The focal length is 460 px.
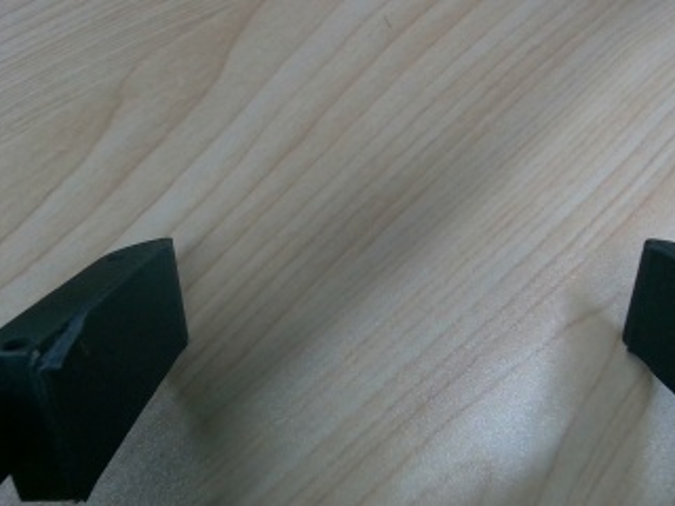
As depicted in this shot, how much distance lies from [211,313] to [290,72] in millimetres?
70

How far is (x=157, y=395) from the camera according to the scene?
0.096 meters

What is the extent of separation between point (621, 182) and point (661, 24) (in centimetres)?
6.0

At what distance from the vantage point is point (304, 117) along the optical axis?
0.401ft

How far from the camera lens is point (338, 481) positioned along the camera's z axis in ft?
0.282

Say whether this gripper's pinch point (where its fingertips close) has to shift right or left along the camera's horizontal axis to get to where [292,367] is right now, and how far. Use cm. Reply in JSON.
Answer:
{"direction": "left", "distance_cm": 2.6}

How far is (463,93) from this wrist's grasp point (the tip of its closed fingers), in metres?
0.049

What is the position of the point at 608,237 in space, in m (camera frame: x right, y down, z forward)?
(0.063, -0.004, 0.102)

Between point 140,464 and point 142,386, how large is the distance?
0.025 meters

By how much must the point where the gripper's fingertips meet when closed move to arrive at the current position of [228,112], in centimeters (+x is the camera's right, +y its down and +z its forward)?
(-4.6, -4.0, 1.4)

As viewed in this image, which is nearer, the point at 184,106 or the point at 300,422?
the point at 300,422

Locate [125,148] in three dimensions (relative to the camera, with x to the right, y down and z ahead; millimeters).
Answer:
(-54, -27, 122)

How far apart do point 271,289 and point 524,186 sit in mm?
65

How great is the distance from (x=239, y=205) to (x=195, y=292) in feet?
0.076

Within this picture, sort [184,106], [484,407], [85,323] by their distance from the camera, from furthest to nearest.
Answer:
[184,106]
[484,407]
[85,323]

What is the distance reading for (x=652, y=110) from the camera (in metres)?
0.115

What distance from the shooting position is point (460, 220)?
0.349 feet

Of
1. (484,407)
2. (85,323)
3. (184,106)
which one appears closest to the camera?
(85,323)

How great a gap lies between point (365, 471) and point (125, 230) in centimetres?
7.7

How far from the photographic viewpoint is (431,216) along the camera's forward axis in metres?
0.107

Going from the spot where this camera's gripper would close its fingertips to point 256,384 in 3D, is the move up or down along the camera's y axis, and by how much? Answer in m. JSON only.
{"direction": "down", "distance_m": 0.025}

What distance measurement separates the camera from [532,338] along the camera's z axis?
0.308 ft

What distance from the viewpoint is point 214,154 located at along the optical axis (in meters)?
0.119

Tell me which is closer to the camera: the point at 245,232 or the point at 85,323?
the point at 85,323

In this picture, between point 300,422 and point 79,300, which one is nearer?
point 79,300

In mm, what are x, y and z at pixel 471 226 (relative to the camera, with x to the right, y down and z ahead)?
(31, -6, 105)

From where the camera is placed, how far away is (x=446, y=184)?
11.0 cm
